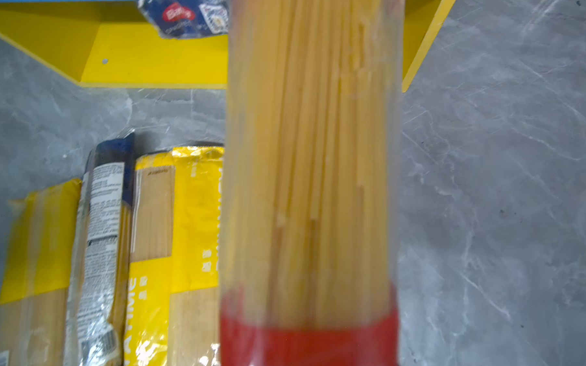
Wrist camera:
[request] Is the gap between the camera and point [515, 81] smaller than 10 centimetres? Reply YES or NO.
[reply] NO.
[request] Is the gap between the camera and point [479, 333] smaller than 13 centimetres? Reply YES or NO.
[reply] NO.
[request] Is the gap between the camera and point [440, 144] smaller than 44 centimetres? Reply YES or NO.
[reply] YES.
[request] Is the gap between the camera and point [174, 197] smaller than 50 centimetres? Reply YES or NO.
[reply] YES.
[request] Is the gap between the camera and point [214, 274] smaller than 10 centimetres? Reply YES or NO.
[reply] NO.
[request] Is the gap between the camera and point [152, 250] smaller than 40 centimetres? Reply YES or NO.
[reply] YES.
